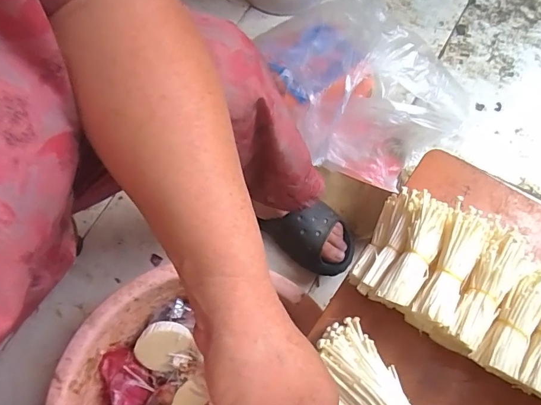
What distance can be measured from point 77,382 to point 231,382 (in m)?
0.440

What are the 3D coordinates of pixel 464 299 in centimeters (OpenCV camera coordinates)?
(18.3, 9.2, 37.8)

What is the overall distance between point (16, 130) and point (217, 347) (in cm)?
15.2

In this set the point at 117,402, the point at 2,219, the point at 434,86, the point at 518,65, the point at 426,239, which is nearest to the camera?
the point at 2,219

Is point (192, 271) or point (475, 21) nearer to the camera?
point (192, 271)

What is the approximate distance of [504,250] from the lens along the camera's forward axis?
377 millimetres

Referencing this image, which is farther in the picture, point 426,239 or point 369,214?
point 369,214

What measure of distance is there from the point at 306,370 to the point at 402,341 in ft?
0.800

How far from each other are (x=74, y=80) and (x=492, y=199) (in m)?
0.449

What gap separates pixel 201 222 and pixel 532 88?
34.28 inches

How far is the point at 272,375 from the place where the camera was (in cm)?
20.9

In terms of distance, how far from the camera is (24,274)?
0.231m

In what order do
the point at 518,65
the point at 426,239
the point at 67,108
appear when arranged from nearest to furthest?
1. the point at 67,108
2. the point at 426,239
3. the point at 518,65

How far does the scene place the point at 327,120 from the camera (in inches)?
26.61

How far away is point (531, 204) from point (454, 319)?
0.199m

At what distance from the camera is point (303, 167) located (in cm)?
46.8

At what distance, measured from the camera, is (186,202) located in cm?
22.8

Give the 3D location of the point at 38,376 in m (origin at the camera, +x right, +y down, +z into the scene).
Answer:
(-0.388, 0.292, 0.700)

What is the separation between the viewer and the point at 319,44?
2.324 ft

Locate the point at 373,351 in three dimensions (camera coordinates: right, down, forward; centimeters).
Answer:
(10.0, 14.4, 38.9)

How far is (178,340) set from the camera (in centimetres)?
60.3

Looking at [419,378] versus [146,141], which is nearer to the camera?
[146,141]

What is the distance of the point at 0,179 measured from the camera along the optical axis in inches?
8.22
